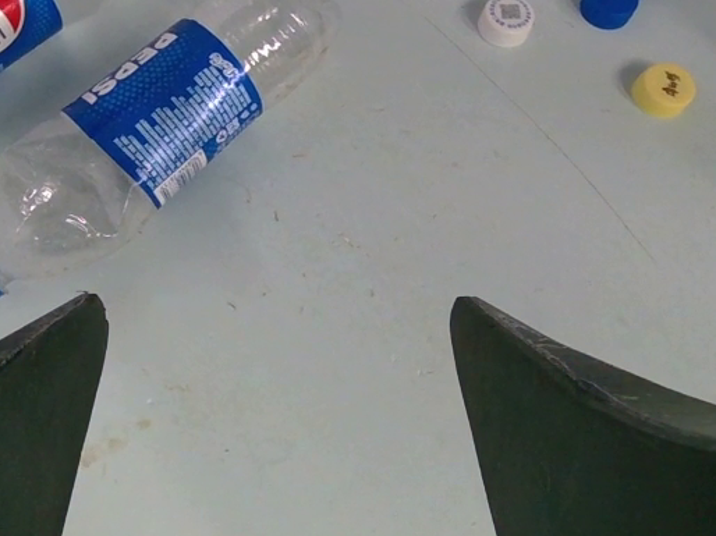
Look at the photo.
Which way would a fan aimed from the yellow cap at <662, 89> at the white cap at <506, 17> push the air, right or left as seen by the camera?
Answer: left
If the white cap at <506, 17> switched sides relative to the gripper, would it end up on the camera's right?
Answer: no
